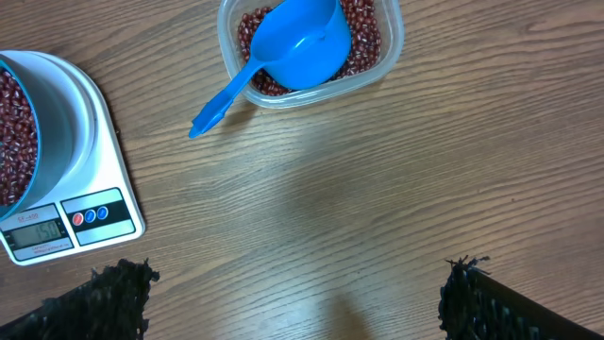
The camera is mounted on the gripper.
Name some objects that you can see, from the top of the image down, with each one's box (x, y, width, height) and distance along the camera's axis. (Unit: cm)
1. clear plastic container: [218, 0, 186, 109], 27.1 cm
2. blue plastic scoop: [189, 0, 163, 138], 24.2 cm
3. red bean: [238, 0, 143, 95], 30.2 cm
4. white kitchen scale: [0, 51, 145, 214], 33.3 cm
5. blue bowl: [0, 54, 73, 167], 26.5 cm

